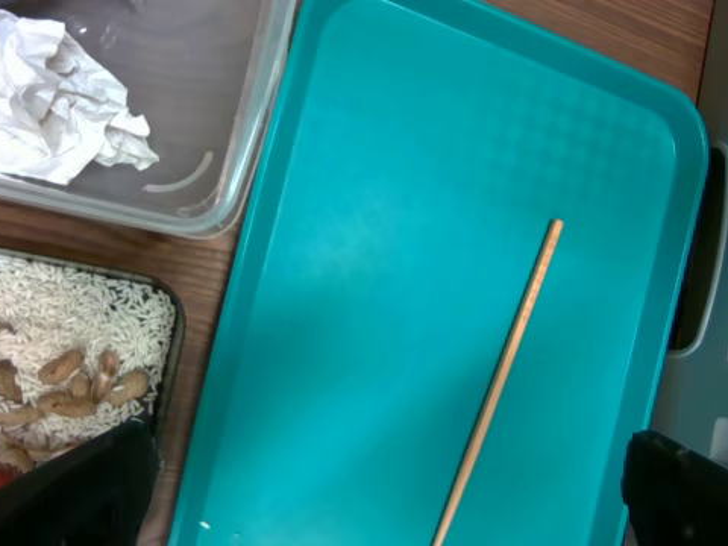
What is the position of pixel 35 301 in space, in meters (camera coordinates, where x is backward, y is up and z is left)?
(-0.258, -0.014, 0.166)

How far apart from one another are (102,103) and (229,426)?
18.0 cm

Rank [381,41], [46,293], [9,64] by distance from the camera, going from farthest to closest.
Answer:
[381,41], [46,293], [9,64]

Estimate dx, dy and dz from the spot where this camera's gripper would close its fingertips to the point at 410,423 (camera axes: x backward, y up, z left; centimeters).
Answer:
(-21.7, -6.2, -2.5)

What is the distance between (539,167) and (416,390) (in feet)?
0.56

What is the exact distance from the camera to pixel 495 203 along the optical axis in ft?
1.05

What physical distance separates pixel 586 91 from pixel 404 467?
0.922 feet

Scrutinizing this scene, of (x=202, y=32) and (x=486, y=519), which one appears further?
(x=486, y=519)

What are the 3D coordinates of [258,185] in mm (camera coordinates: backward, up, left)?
(-273, 48, 57)

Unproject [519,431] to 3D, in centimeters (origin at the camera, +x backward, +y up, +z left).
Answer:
(-33.1, -10.9, -10.7)

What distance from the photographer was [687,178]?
34.5 cm

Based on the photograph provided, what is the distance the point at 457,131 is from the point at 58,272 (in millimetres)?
240

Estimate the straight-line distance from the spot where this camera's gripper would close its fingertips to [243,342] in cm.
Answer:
20.4

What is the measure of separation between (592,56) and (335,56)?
0.554 feet

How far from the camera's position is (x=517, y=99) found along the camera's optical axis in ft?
1.05

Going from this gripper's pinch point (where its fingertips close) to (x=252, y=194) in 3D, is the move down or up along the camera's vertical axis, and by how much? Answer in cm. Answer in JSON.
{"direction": "up", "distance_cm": 7.7}

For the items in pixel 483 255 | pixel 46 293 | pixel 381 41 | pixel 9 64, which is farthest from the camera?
pixel 483 255

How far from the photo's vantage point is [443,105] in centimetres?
30.9

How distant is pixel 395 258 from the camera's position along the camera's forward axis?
0.31 m

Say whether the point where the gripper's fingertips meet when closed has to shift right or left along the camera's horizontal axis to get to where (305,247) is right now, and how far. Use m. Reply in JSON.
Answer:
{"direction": "left", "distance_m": 0.038}

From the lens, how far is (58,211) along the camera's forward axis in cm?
24.9

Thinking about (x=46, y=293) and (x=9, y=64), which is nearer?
(x=9, y=64)

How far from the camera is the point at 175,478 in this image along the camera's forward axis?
11.08 inches

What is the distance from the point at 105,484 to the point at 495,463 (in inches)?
11.60

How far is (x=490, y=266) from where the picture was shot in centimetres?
32.1

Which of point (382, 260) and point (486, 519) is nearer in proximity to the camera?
point (382, 260)

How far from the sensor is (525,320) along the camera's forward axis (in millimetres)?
328
